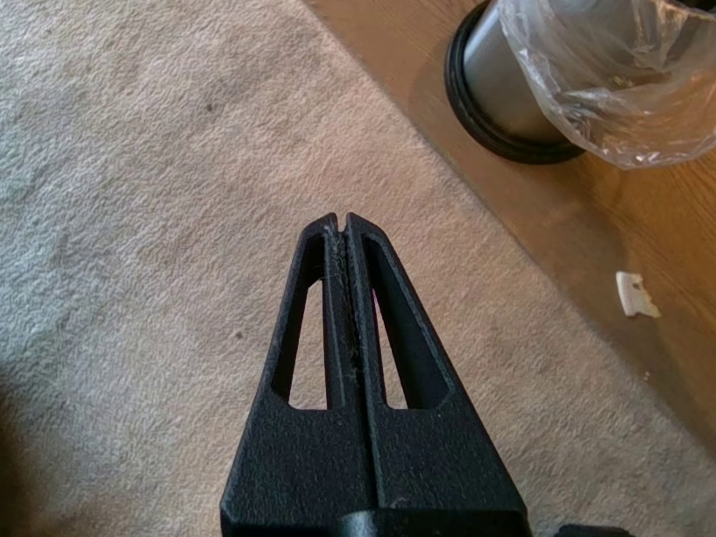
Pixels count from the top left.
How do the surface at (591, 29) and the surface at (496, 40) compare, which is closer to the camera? surface at (591, 29)
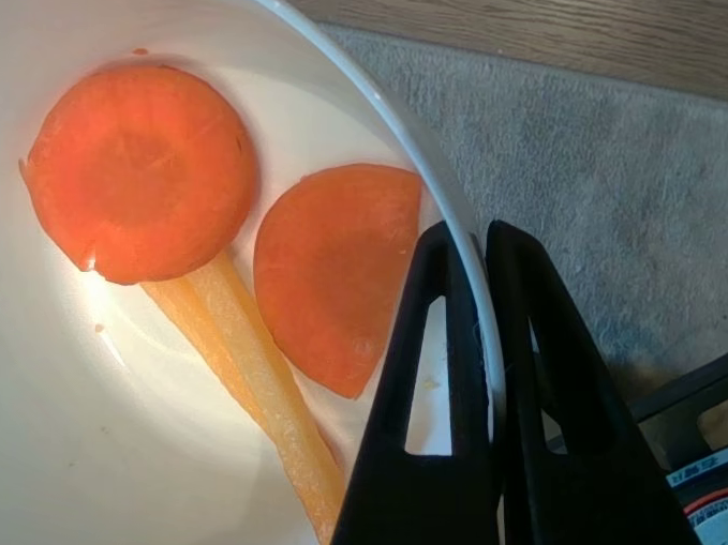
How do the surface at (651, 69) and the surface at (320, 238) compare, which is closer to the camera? surface at (320, 238)
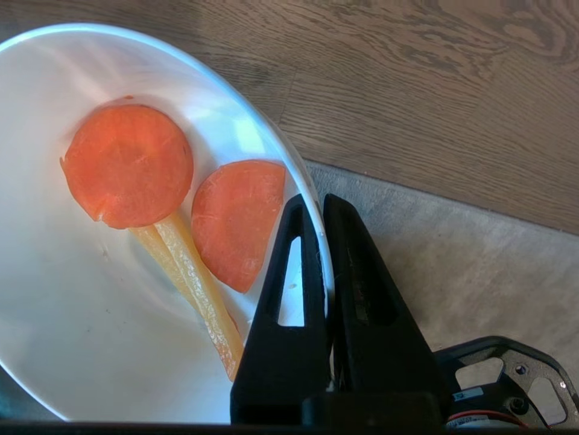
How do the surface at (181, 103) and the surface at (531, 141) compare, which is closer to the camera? surface at (181, 103)
